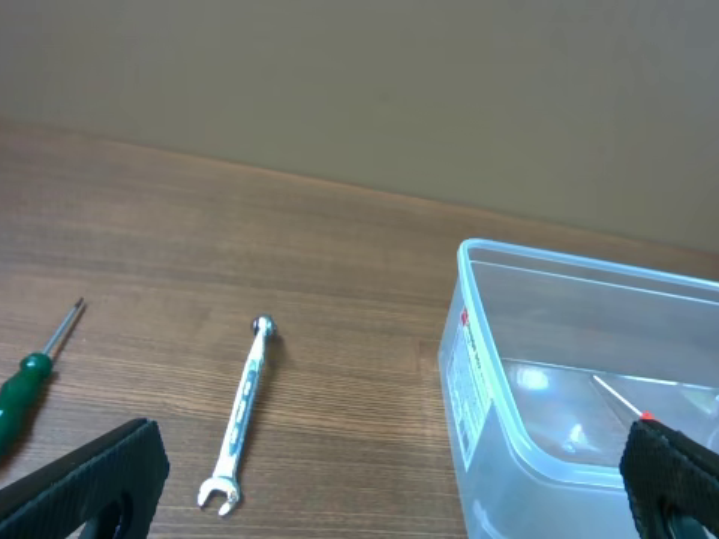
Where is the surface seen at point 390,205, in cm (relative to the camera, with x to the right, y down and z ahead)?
(3.8, -7.6, 58.2)

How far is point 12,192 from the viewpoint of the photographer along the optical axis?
459mm

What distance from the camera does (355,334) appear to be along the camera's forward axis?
0.376 meters

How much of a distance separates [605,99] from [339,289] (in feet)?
1.289

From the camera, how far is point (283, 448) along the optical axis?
28.2cm

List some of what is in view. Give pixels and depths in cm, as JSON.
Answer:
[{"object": "container", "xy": [622, 285], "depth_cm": 34.1}, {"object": "green screwdriver", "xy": [9, 412], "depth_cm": 26.3}, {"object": "wrench", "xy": [243, 412], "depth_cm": 28.9}]

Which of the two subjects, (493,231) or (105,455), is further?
(493,231)

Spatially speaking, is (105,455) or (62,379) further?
(62,379)

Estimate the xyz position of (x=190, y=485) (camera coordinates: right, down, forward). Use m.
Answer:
(-0.086, 0.111, 0.255)

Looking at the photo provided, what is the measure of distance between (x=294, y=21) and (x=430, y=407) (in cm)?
42.3

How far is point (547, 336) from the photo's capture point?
0.362m

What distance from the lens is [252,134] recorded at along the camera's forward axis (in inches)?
23.13

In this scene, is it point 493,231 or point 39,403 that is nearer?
point 39,403

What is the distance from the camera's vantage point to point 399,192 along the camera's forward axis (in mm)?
620

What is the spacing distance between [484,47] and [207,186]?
33.7 centimetres

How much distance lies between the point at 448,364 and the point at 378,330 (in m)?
0.079

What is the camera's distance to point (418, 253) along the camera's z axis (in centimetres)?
49.7

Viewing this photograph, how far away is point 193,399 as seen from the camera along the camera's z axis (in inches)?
11.85
